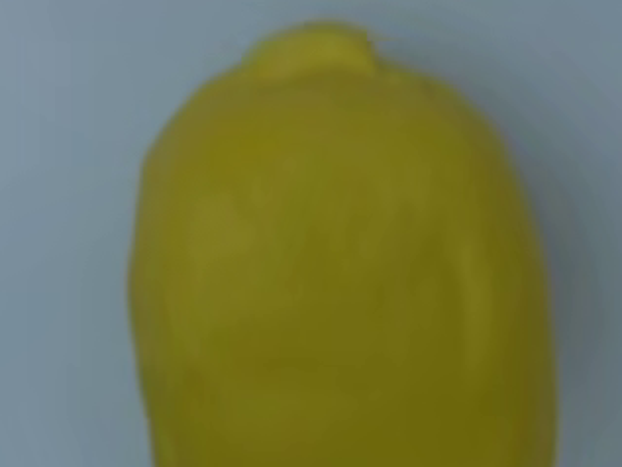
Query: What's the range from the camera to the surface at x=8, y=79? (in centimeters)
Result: 19.5 cm
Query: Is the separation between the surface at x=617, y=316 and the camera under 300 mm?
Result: yes
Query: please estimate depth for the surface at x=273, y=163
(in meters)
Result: 0.141 m
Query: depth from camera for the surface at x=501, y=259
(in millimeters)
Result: 146 mm
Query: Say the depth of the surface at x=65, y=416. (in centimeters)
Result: 20.2 cm
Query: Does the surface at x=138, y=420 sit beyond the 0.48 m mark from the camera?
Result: no
